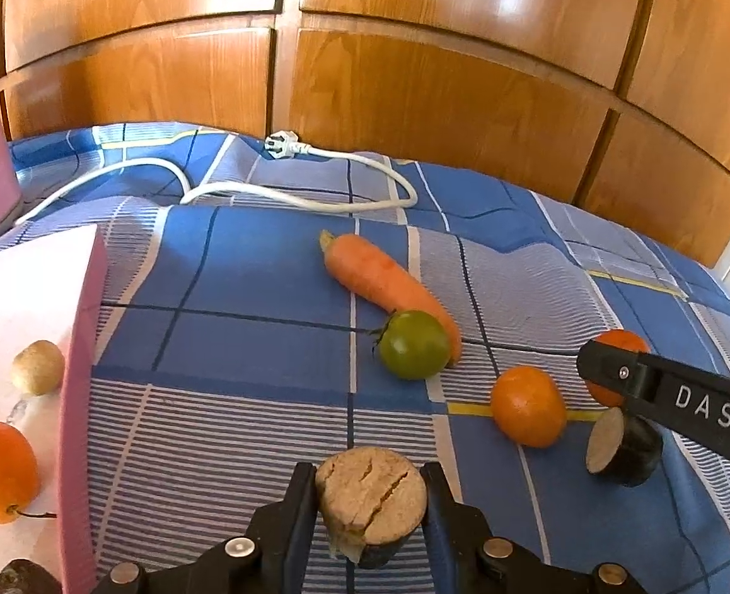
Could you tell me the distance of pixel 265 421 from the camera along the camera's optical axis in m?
0.152

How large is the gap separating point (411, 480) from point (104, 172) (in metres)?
0.393

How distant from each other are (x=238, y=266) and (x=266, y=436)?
118 millimetres

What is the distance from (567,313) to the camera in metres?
0.242

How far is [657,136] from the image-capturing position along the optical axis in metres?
0.384

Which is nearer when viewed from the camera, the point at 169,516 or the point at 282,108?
the point at 169,516

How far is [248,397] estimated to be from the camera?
160 millimetres

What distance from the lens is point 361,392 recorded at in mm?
173

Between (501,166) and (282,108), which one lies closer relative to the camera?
(282,108)

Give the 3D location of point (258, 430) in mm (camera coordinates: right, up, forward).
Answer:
(-44, -53, 148)

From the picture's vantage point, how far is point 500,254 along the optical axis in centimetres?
29.3

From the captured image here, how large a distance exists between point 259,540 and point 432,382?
127 mm

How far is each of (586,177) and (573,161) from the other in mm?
31

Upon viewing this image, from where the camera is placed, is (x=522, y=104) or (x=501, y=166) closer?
(x=522, y=104)

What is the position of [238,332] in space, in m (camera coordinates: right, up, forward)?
(-0.064, -0.017, 0.190)

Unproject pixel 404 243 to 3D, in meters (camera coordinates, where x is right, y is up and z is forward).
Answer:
(0.027, 0.037, 0.266)

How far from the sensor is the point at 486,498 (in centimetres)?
13.7

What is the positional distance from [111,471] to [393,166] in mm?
358

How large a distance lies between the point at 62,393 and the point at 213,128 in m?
0.349

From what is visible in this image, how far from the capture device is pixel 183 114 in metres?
0.368

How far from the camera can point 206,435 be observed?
141 mm

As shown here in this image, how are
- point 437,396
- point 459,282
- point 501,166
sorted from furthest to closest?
point 501,166 → point 459,282 → point 437,396

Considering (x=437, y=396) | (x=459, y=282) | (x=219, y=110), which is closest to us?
(x=437, y=396)
